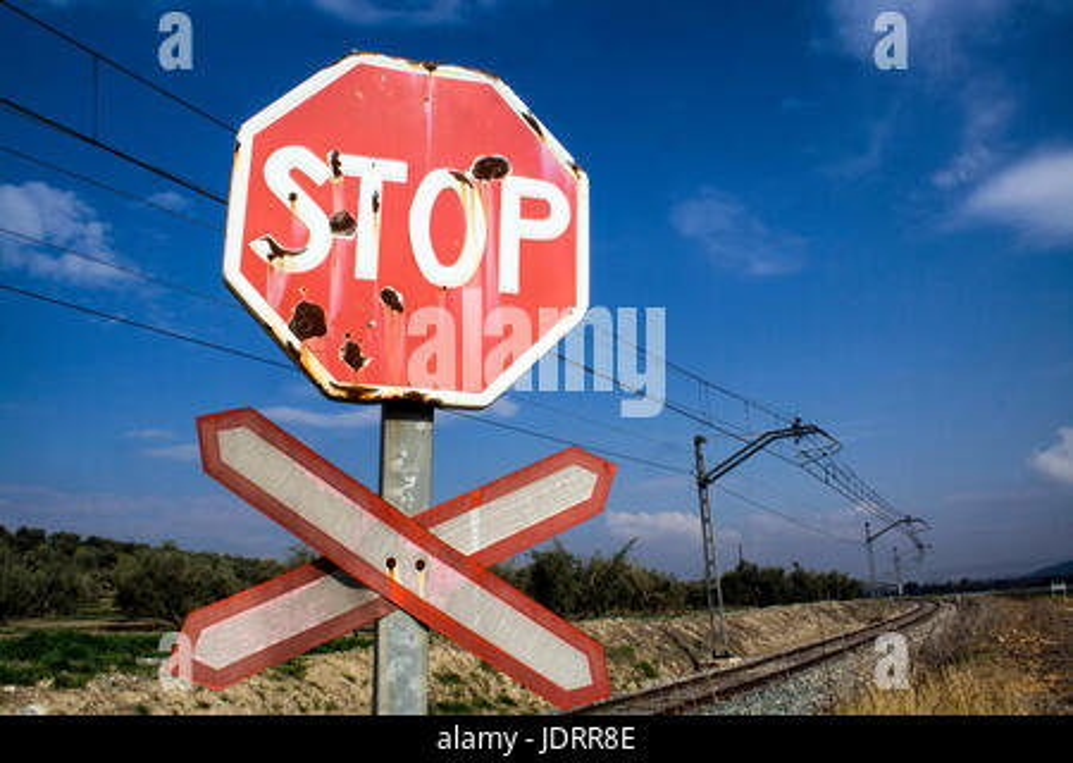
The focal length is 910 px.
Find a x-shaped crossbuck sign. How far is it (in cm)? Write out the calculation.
Location: (397, 566)
Endpoints: (191, 613), (597, 642)
Size in the image = √((597 - 191)² + (642 - 613)²) = 407 px
Real size ≈ 100.0 cm
Distance from the camera = focal length · real size / size in the image = 910 · 100.0 / 407 = 223.6 cm
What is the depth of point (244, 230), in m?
2.49
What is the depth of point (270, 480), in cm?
221.9
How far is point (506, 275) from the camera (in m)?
2.70
